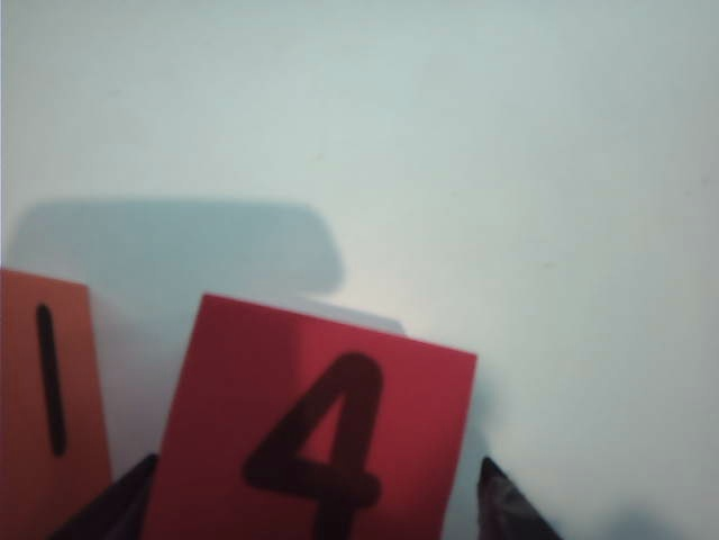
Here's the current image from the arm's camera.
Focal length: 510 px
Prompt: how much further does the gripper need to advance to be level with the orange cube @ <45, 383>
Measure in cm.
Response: about 1.5 centimetres

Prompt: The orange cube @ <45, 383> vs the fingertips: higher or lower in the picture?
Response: higher

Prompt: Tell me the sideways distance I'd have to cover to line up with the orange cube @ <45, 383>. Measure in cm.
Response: left 5.7 centimetres

